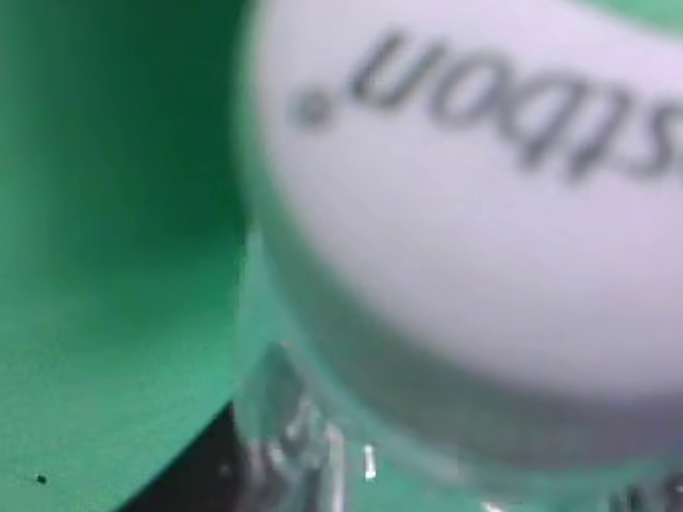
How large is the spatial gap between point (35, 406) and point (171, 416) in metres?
0.059

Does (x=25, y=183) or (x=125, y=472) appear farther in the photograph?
(x=25, y=183)

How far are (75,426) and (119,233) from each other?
9.4 centimetres

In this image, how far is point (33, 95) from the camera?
53.8cm

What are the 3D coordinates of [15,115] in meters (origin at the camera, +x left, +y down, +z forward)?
(0.168, -0.074, 0.534)

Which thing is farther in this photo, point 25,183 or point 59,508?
point 25,183

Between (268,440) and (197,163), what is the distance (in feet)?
1.383

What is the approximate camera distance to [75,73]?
0.543m

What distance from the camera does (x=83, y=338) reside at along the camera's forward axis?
1.526 ft

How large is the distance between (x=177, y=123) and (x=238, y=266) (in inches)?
3.68

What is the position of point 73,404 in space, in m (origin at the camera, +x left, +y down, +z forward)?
(0.113, 0.062, 0.450)

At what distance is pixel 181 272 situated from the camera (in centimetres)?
47.6

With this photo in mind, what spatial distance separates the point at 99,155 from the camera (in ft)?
1.688

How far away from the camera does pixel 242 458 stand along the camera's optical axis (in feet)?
0.300

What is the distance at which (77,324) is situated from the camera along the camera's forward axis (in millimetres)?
469

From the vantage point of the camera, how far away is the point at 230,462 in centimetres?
9.1

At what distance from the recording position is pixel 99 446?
44.0 centimetres

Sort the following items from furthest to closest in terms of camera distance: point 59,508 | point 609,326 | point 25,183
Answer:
point 25,183 > point 59,508 > point 609,326

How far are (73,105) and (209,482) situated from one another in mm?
473

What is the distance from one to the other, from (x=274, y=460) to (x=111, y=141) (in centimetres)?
44.7

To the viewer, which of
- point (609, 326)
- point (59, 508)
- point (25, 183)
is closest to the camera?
point (609, 326)

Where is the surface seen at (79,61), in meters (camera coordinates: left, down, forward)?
(0.140, -0.106, 0.547)
